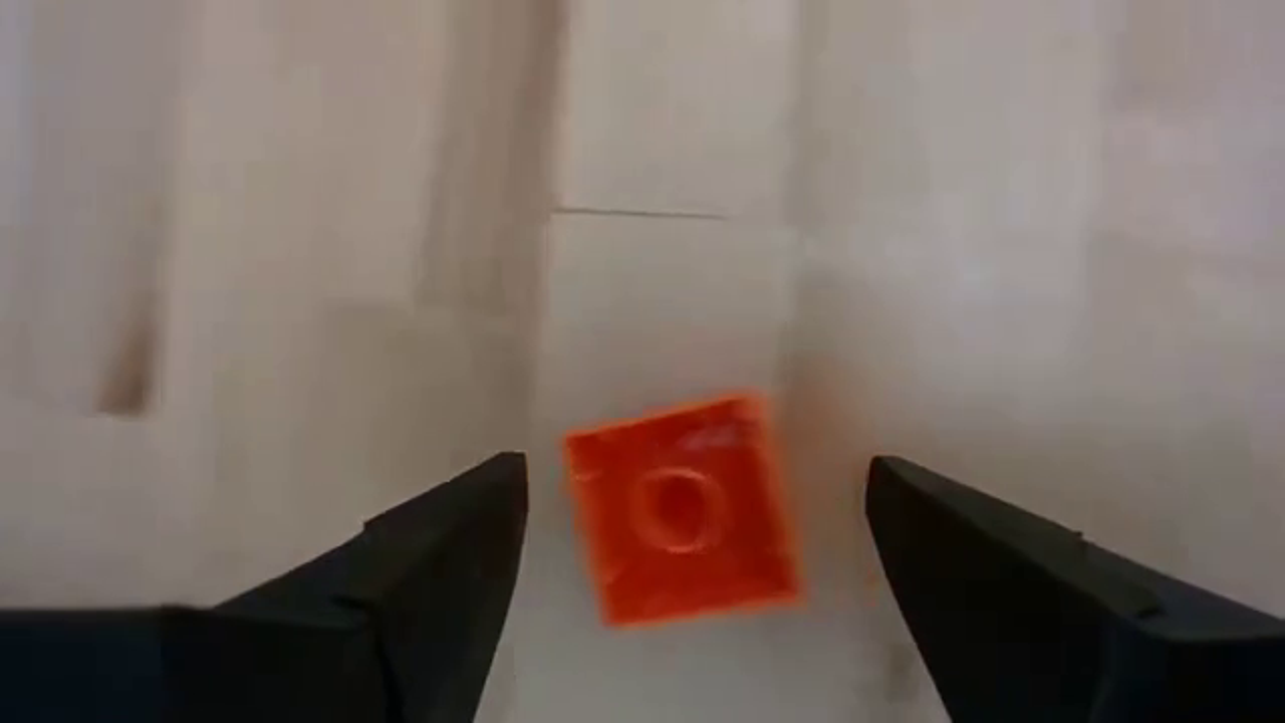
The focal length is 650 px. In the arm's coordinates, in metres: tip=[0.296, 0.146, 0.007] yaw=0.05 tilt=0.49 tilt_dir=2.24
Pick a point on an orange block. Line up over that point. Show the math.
Orange block: pixel (677, 509)
Going straight down, the gripper lands at: (709, 474)
Gap right in the picture ≈ -0.003 m
Gap up in the picture ≈ -0.005 m
Picture right, in the arm's axes = (cos(yaw), sin(yaw)) = (cos(0.05), sin(0.05)) = (0.999, 0.050)
Picture up, in the arm's axes = (-sin(yaw), cos(yaw)) = (-0.050, 0.999)
Move = gap right × picture right + gap up × picture up = -0.003 × (0.999, 0.050) + (-0.005) × (-0.050, 0.999) = (-0.003, -0.005) m
New position = tip + move = (0.296, 0.146) + (-0.003, -0.005) = (0.293, 0.141) m
Length of the move = √((-0.003)² + (-0.005)²) = 0.006 m
Lined up to begin with (within 0.02 m)? 0.006 < 0.02, so yes
